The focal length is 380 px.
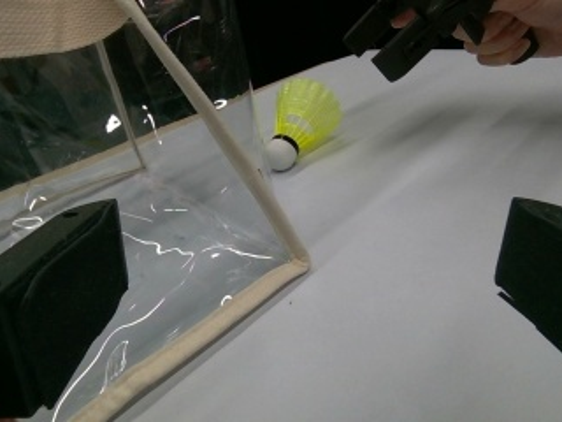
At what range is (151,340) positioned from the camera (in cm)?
18.6

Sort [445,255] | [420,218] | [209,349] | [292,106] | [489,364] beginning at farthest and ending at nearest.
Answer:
1. [292,106]
2. [420,218]
3. [445,255]
4. [209,349]
5. [489,364]

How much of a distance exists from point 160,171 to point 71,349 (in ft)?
1.037

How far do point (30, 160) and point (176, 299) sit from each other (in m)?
0.263

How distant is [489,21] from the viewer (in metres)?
0.281

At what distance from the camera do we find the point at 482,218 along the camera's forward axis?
22.9 cm

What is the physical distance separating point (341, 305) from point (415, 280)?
1.61 inches

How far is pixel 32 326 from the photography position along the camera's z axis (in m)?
0.061

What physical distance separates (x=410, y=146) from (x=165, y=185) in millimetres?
219

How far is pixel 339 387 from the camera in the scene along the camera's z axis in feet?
0.493

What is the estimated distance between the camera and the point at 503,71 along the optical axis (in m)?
0.486

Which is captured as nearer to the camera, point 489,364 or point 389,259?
point 489,364

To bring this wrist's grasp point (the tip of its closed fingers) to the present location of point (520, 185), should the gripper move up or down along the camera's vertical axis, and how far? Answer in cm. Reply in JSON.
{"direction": "up", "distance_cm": 2.5}

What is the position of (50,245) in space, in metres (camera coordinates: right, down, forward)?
(-0.042, 0.006, 0.069)

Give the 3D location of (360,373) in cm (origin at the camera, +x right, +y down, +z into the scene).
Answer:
(3.3, 6.6, 15.4)

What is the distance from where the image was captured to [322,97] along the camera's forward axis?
1.106ft

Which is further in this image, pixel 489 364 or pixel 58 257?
pixel 489 364

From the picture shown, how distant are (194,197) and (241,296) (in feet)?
0.465

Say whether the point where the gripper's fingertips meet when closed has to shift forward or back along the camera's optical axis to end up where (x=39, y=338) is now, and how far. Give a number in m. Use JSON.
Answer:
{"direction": "back", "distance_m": 0.050}

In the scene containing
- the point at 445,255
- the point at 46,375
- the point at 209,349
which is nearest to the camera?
the point at 46,375

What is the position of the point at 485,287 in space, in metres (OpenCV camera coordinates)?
(0.099, 0.037, 0.182)

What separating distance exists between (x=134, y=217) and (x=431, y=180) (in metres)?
0.228

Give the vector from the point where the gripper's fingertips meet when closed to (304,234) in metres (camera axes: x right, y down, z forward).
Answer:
(0.005, 0.008, 0.131)

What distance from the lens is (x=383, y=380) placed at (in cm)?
15.0

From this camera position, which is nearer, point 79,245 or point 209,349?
point 79,245

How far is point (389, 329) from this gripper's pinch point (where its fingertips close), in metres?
0.083

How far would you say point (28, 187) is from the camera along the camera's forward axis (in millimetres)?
376
